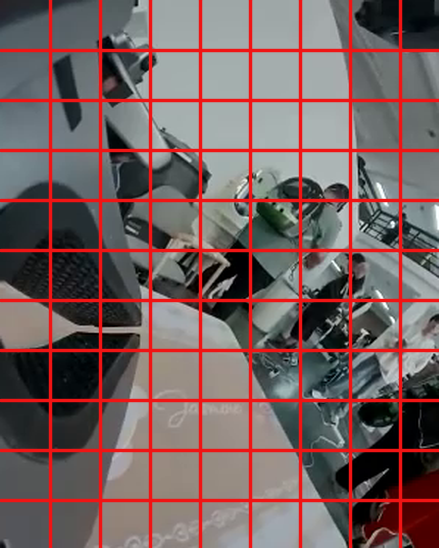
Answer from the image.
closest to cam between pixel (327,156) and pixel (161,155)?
pixel (161,155)
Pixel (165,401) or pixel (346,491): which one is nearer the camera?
pixel (165,401)
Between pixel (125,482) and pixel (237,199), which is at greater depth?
pixel (237,199)
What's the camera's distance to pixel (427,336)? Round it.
174 centimeters
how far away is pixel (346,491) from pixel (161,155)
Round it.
213 centimeters
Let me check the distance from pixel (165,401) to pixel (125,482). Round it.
13 centimeters
